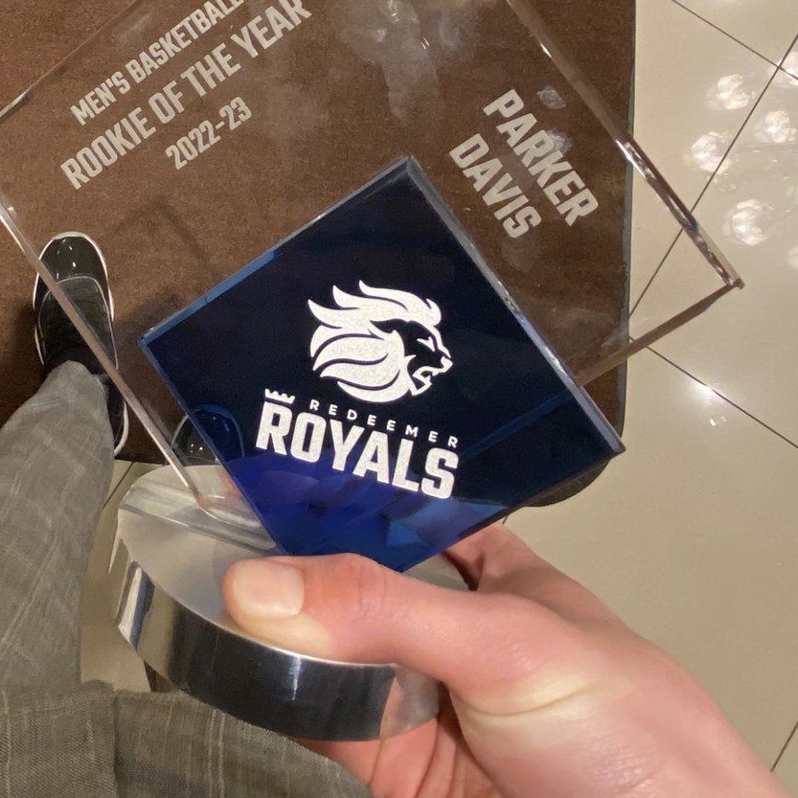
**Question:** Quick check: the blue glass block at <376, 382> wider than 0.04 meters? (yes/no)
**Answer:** Yes

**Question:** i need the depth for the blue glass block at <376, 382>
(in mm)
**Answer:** About 268 millimeters.

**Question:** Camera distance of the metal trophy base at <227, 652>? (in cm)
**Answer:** 23.8 centimeters from the camera.

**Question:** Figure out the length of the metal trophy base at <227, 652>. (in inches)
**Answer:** I'd say 3.0 inches.

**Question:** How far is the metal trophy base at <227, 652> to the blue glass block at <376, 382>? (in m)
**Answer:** They're about 0.069 meters apart.

